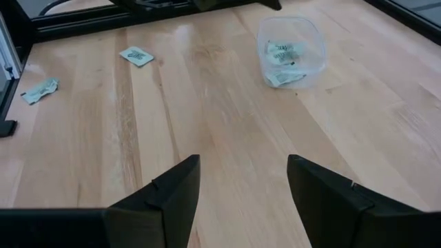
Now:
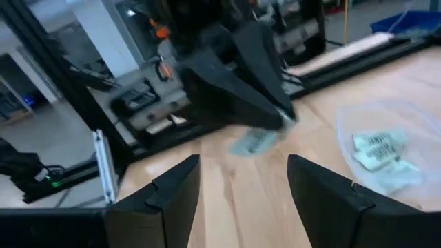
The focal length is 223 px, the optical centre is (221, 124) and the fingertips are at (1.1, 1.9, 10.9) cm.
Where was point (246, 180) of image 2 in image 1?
[174, 71]
